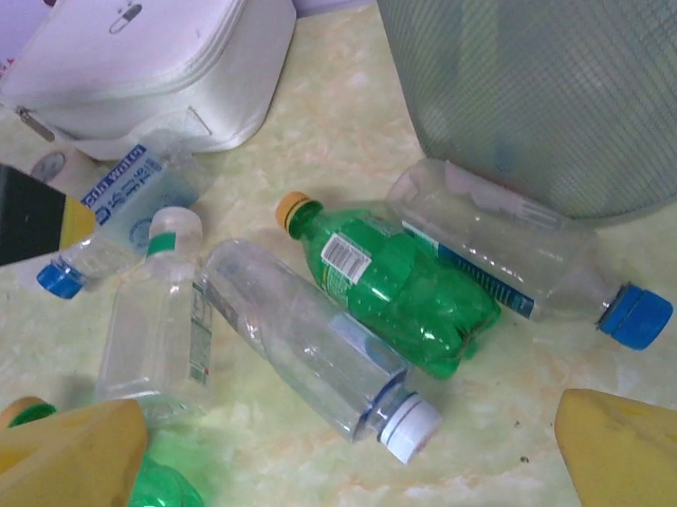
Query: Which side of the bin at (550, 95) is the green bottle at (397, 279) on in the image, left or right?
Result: left
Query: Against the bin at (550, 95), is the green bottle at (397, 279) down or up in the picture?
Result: down
